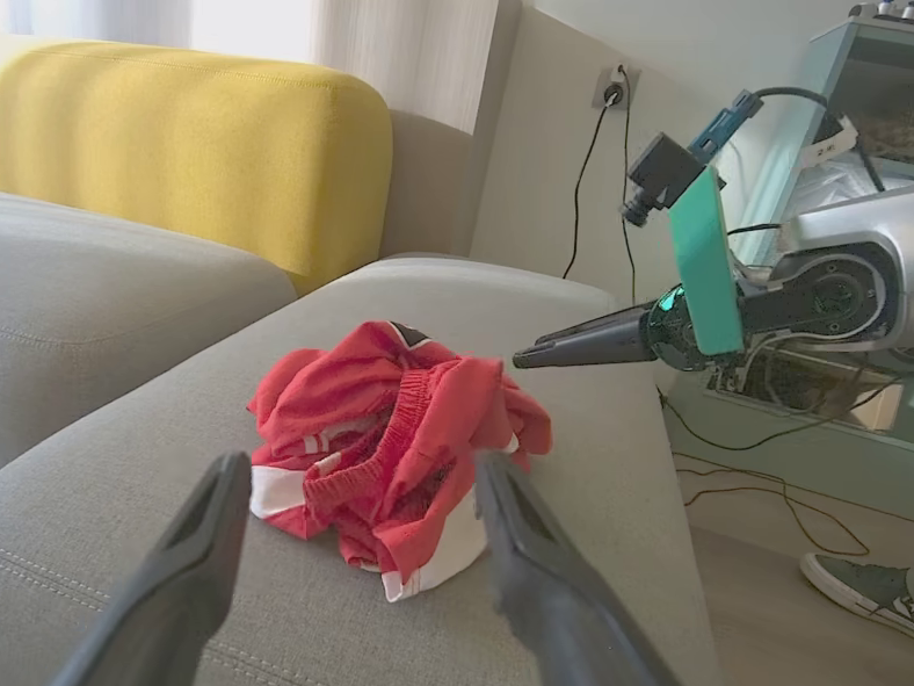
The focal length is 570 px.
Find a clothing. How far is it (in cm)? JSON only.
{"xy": [394, 452], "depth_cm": 33.8}
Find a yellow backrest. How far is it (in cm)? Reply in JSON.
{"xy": [161, 141], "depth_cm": 110.3}
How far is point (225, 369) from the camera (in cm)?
56.0
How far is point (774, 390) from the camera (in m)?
1.34
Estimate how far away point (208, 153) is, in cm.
107.7
